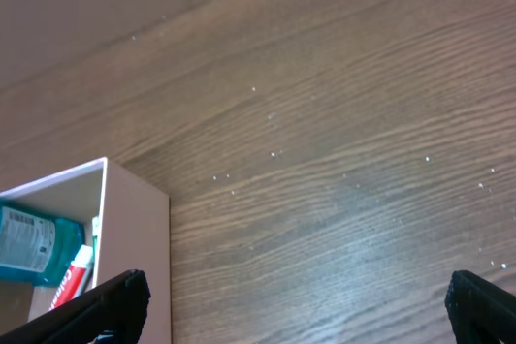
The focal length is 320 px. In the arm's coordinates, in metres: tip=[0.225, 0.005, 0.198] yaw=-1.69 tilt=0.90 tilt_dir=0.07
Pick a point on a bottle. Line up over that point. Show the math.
Bottle: pixel (34, 240)
Going straight down, the gripper lands at: (350, 311)
Error right in the picture ≈ -0.318 m
Error up in the picture ≈ 0.067 m
Picture right, in the arm's axes = (cos(yaw), sin(yaw)) = (cos(-1.69), sin(-1.69)) = (-0.119, -0.993)
Picture up, in the arm's axes = (-sin(yaw), cos(yaw)) = (0.993, -0.119)
Move = error right · picture right + error up · picture up = -0.318 · (-0.119, -0.993) + 0.067 · (0.993, -0.119) = (0.104, 0.308) m
Goal = tip + move = (0.225, 0.005) + (0.104, 0.308) = (0.329, 0.313) m
Distance to move = √(0.104² + 0.308²) = 0.325 m
Already lined up (within 0.02 m)? 0.325 ≥ 0.02, so no
